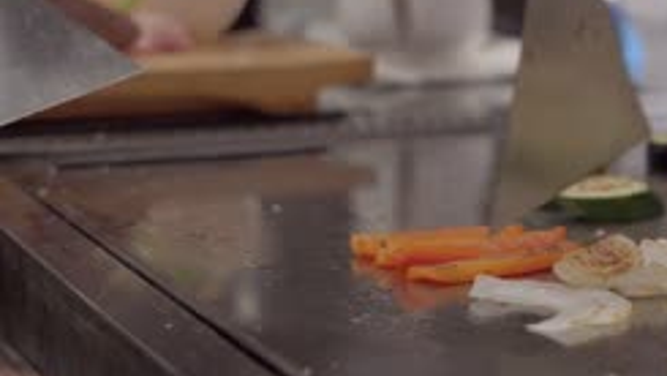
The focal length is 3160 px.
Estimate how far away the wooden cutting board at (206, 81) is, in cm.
162.6
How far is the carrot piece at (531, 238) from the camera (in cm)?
121.5
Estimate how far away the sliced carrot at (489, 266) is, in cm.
117.2
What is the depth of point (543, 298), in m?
1.100
